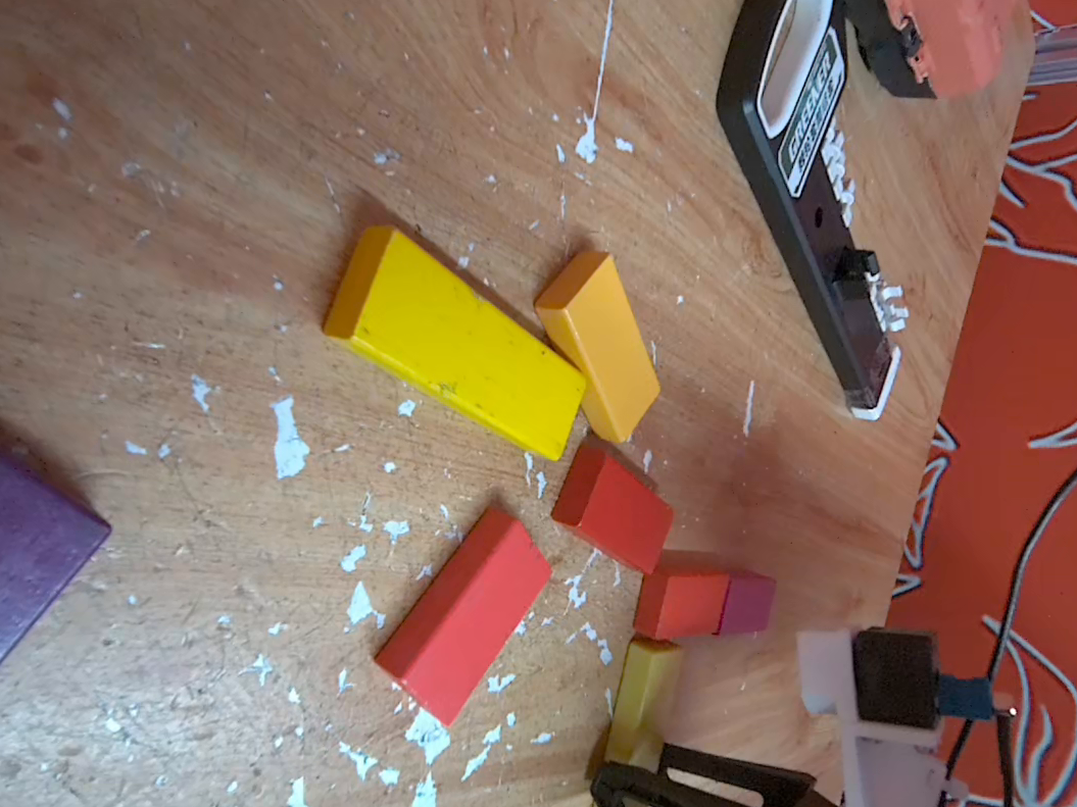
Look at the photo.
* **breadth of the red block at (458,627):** 0.032 metres.
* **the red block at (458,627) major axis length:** 0.060 metres.
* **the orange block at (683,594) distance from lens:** 0.316 metres.
